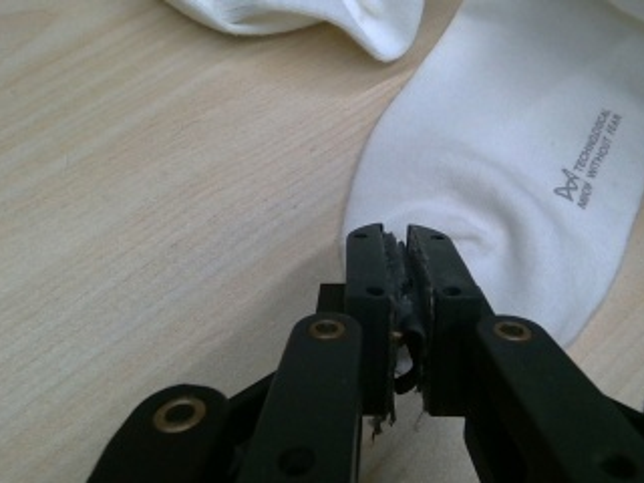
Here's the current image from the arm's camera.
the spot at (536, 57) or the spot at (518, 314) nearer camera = the spot at (518, 314)
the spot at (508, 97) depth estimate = 14 cm
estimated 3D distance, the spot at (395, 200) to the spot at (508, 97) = 6 cm
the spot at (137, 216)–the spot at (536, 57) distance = 14 cm
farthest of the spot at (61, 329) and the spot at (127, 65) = the spot at (127, 65)
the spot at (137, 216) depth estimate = 12 cm
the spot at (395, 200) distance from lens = 12 cm
